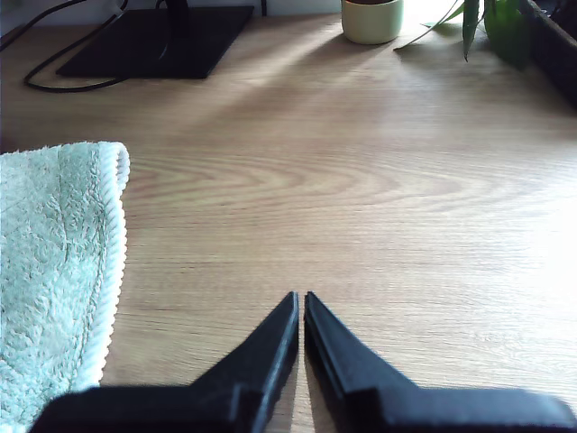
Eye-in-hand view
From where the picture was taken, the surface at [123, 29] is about 47.3 centimeters away.
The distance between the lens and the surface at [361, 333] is 18.5 centimeters.
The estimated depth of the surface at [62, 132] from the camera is 33.1 centimeters.
